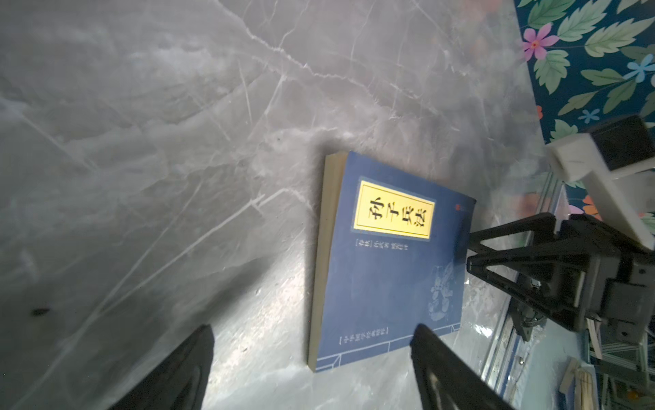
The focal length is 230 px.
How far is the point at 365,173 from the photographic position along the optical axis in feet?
0.51

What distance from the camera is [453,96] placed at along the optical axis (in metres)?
0.27

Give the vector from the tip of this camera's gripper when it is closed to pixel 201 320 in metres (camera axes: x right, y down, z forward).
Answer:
(-0.056, 0.002, 0.021)

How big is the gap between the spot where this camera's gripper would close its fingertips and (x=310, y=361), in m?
0.07

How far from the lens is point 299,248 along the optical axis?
0.15 meters

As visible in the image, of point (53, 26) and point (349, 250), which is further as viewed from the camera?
point (349, 250)

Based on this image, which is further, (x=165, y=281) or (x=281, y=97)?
(x=281, y=97)

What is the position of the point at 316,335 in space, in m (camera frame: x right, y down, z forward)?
(0.001, 0.076, 0.146)

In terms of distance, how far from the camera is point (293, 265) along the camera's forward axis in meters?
0.15

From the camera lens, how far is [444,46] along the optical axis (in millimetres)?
258

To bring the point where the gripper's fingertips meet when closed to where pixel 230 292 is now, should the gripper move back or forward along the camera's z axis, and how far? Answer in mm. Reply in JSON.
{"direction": "forward", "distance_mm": 29}

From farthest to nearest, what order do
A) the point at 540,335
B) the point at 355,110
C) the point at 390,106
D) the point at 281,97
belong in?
the point at 540,335 > the point at 390,106 > the point at 355,110 > the point at 281,97

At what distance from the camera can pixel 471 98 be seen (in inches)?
11.52

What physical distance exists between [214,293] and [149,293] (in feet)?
0.09

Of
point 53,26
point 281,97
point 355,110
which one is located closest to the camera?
point 53,26

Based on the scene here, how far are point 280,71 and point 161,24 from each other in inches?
2.45

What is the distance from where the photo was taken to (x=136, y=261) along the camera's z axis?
0.333 ft

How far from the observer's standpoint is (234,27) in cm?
12.9

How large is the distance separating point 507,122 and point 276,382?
455 millimetres

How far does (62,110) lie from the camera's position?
9.0 cm

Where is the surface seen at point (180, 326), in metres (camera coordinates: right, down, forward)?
(-0.064, 0.053, 0.110)

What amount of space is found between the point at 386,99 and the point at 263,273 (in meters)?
0.17

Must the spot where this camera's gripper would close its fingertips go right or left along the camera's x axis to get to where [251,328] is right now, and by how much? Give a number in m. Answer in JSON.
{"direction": "left", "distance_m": 0.034}

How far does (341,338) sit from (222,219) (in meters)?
0.11

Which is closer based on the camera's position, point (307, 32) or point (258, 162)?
point (258, 162)

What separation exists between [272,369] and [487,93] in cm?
40.4

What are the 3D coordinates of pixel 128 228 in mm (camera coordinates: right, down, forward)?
(-81, 8, 101)
